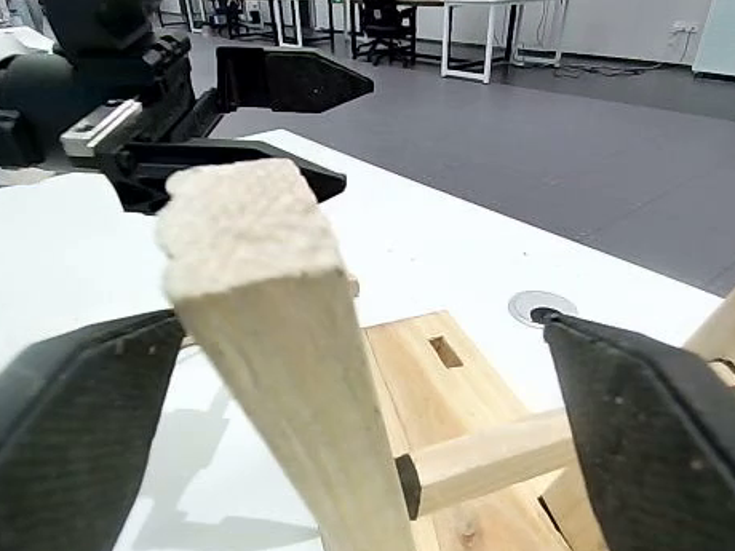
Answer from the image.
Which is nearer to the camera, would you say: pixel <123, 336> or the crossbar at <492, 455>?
pixel <123, 336>

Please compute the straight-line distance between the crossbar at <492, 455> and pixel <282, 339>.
123 millimetres

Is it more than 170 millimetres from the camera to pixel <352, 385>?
no

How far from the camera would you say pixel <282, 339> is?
65 millimetres

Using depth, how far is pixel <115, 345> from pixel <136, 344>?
6 millimetres

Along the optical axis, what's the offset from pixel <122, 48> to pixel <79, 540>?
-130 millimetres

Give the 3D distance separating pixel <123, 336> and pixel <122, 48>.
162 millimetres

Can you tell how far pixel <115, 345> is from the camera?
74 millimetres

